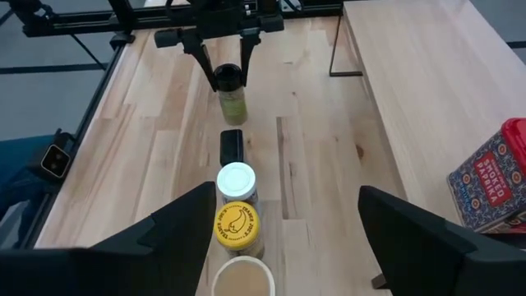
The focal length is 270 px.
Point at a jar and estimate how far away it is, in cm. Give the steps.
Position in the image: (227, 73)
Edge pixels: (218, 97), (243, 92)
Size in the image = sqrt((243 - 218)^2 + (97 - 92)^2) = 25 px
Physical size: about 4.2 cm
Distance from the camera = focal length * physical size / size in the image = 270 * 4.2 / 25 = 45.4 cm
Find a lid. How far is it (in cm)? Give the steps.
Position in the image: (236, 225)
Edge pixels: (236, 201), (236, 249)
Size in the image = 249 - 201 = 48 px
Physical size: about 4.9 cm
Distance from the camera = focal length * physical size / size in the image = 270 * 4.9 / 48 = 27.6 cm
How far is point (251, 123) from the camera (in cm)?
49.3
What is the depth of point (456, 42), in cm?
36.2
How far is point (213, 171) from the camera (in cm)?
43.9
